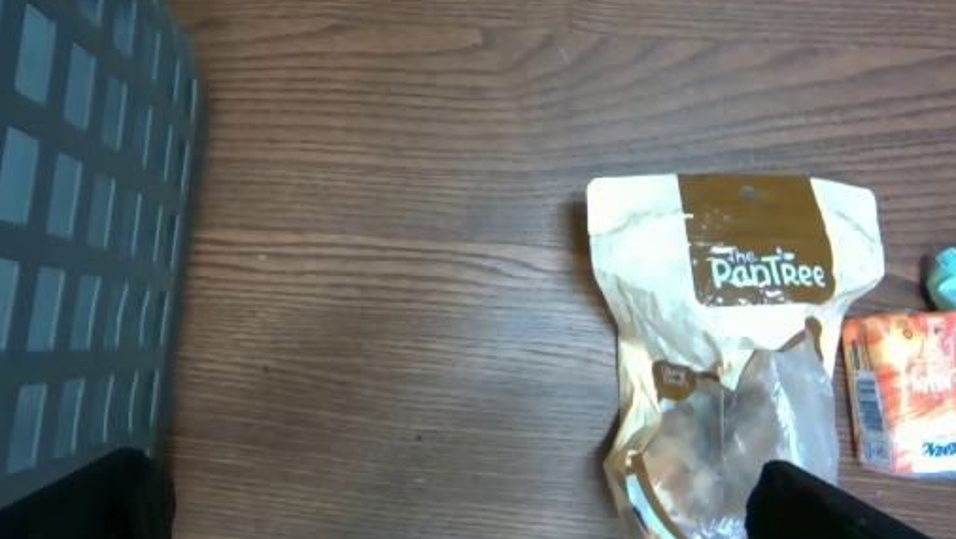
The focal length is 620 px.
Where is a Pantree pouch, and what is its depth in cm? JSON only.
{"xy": [735, 309], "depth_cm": 27.4}
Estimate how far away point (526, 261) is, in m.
0.330
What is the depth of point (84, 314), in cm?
22.0
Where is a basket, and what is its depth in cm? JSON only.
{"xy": [0, 212], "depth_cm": 16.8}
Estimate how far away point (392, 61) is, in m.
0.346
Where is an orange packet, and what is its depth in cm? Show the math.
Position in the image: (919, 392)
Endpoints: (909, 313), (932, 476)
Apparent span = sqrt((932 - 909)^2 + (476 - 313)^2) = 165 px
Actual span ≈ 7.6 cm
Distance = focal length * actual span / apparent span = 620 * 7.6 / 165 = 28.6 cm
